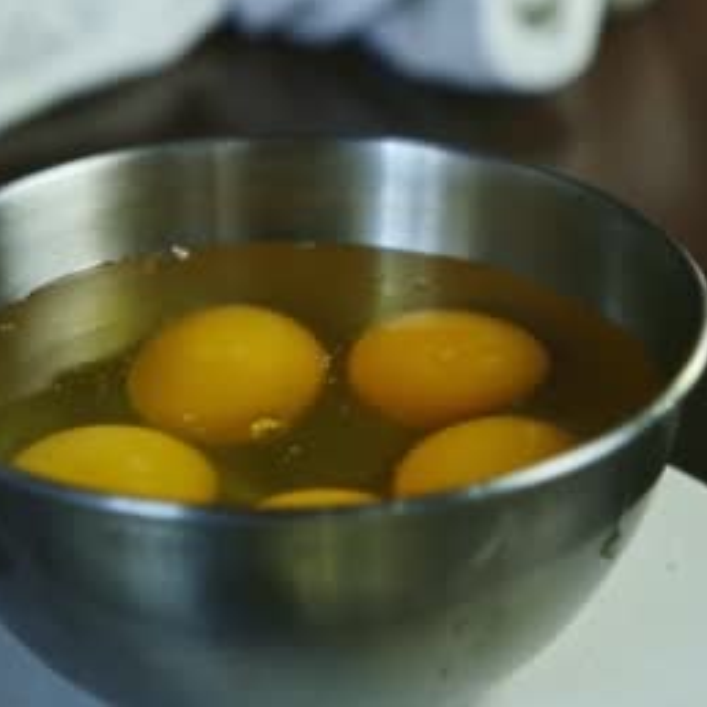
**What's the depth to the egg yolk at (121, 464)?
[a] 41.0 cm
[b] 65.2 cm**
[b]

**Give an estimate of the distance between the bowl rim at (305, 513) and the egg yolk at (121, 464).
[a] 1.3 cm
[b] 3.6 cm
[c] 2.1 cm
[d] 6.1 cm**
[d]

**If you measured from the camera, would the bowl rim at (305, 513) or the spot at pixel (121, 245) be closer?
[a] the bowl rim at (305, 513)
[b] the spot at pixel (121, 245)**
[a]

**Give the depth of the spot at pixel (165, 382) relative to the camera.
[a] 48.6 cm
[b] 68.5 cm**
[b]

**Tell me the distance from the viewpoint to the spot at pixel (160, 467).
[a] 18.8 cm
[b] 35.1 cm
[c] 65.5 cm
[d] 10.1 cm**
[c]

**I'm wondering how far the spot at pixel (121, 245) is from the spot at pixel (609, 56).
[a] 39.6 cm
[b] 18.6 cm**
[a]

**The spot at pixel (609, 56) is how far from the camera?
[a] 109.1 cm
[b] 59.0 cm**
[a]

